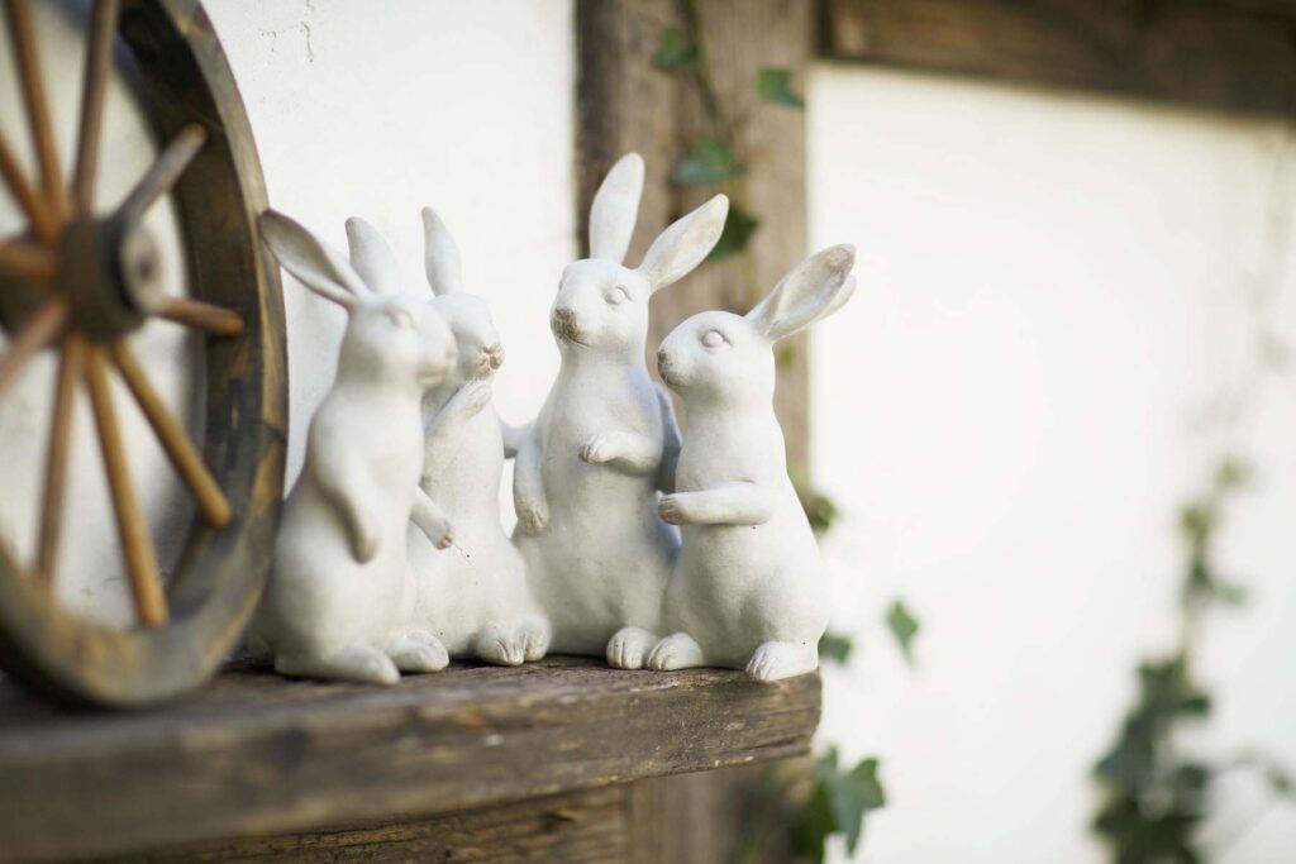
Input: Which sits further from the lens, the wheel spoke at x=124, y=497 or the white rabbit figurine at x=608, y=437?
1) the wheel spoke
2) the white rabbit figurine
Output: 2
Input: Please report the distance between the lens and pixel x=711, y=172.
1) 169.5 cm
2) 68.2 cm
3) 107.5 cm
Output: 3
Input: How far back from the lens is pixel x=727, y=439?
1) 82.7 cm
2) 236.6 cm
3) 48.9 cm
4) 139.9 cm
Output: 1
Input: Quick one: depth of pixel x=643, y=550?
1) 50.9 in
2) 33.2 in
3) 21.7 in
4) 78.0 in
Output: 2
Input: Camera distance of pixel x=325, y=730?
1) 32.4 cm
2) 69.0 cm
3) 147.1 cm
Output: 2
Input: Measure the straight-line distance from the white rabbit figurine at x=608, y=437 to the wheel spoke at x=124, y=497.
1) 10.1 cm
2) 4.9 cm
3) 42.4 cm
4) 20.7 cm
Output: 4
